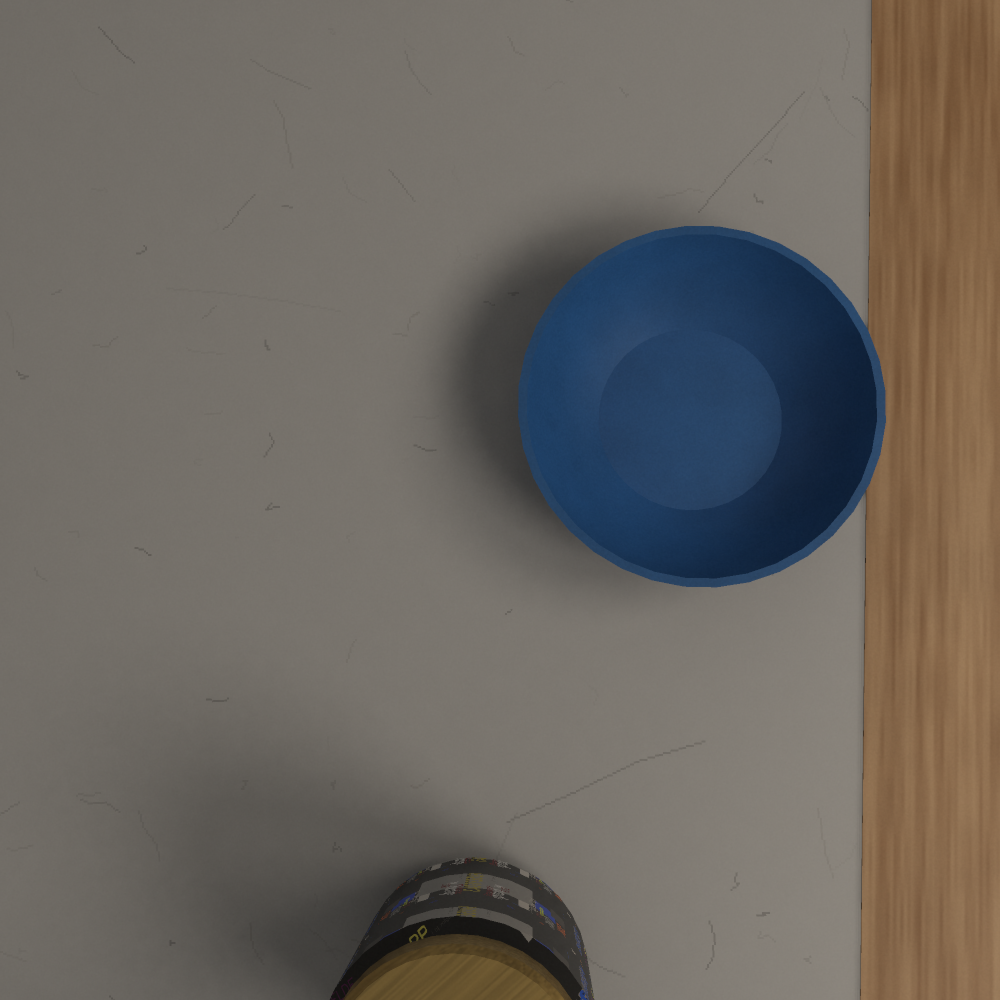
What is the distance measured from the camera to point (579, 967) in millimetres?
371

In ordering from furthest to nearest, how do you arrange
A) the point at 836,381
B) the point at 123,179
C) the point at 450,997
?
the point at 123,179
the point at 836,381
the point at 450,997

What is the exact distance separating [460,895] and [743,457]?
18.5cm

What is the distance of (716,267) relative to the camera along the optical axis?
44.8cm

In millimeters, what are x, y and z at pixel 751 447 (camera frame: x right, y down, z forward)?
(91, -19, 459)

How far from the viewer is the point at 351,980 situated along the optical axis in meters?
0.348

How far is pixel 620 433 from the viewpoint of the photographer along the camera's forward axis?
1.511ft

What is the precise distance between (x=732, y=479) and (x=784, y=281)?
0.072 metres

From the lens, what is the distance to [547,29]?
1.580 feet

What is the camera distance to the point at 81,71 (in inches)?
19.07

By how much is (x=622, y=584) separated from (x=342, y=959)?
0.165 m

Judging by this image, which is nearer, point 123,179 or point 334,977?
point 334,977

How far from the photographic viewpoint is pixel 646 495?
45.8 cm

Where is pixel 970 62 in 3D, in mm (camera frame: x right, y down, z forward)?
(176, -164, 475)

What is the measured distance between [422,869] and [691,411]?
190 mm

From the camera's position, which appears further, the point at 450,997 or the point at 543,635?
the point at 543,635

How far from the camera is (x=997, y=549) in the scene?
45.6 cm

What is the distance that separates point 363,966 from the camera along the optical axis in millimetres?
348

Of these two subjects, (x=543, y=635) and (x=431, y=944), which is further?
(x=543, y=635)

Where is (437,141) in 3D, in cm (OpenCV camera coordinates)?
(-2.4, -13.5, 47.8)

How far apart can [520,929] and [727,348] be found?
22.1 cm

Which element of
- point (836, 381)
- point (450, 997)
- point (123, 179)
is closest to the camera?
point (450, 997)

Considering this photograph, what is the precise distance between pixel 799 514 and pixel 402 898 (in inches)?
7.30
